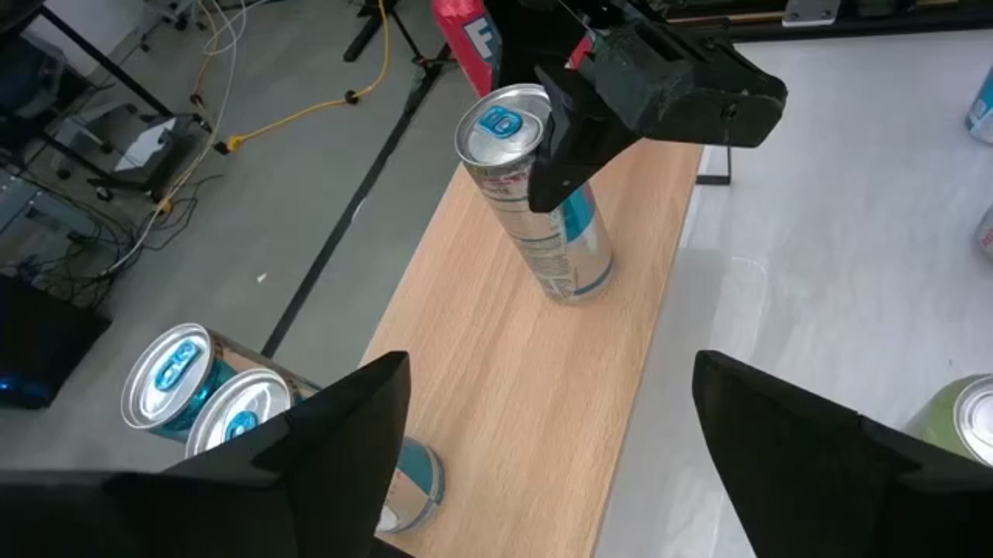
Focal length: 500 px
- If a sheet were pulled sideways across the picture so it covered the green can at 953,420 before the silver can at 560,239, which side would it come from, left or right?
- Right
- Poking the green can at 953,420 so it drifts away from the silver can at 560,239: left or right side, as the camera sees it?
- Left
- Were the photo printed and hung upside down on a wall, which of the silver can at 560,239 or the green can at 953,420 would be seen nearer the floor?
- The silver can
